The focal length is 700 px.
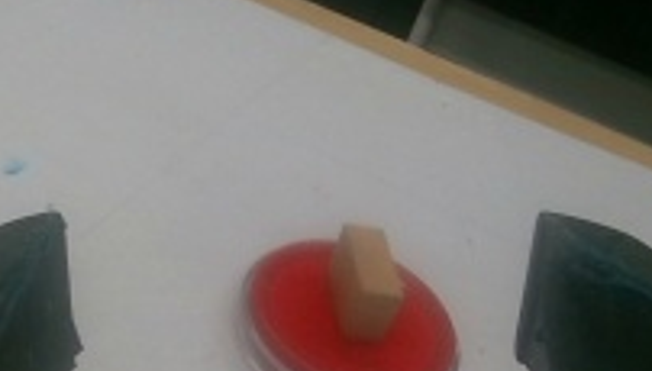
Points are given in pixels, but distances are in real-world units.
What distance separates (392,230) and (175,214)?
10.1 cm

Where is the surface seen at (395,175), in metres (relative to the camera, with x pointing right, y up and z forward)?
(0.034, 0.004, 0.367)

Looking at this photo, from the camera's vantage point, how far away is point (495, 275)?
0.323 meters

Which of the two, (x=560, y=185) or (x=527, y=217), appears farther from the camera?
(x=560, y=185)

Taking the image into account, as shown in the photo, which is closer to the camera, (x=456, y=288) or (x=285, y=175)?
(x=456, y=288)

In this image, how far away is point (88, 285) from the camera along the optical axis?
23.9 centimetres

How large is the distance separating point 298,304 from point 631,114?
1614mm

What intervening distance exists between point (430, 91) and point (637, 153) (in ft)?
0.557

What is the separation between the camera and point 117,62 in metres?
0.376

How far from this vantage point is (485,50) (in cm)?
174.9

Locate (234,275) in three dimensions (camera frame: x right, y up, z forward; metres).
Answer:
(-0.036, -0.035, 0.268)

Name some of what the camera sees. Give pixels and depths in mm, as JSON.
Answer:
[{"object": "stamp", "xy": [363, 282], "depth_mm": 229}]

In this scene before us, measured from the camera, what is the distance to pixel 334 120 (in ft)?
1.295

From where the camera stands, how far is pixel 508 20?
5.566 feet

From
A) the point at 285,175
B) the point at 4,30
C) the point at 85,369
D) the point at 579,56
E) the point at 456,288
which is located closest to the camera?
the point at 85,369

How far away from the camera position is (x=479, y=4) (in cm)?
170.3

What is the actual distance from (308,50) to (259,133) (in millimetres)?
121

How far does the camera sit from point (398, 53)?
1.821ft
